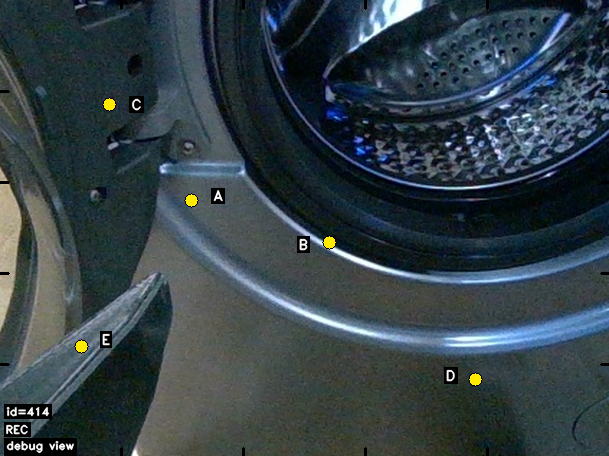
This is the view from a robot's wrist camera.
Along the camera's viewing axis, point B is 456mm out.
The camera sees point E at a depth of 81mm.
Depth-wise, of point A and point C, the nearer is point C.
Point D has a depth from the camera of 537mm.
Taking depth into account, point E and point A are 354mm apart.
